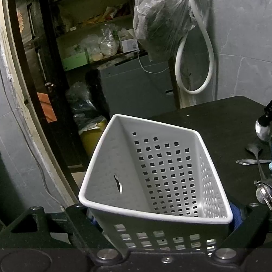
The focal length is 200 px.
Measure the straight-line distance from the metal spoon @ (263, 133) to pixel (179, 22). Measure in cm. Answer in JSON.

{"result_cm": 48.4}

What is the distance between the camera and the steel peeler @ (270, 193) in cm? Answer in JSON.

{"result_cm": 23.9}

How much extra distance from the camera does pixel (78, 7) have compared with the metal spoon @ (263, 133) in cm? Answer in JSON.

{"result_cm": 132.7}

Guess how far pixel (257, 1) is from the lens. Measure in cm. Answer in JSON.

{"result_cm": 39.1}

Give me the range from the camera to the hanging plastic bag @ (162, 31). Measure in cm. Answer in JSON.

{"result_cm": 61.8}

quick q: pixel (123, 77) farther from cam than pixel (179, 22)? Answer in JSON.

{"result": true}

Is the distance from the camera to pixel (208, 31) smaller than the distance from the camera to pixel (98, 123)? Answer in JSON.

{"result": true}

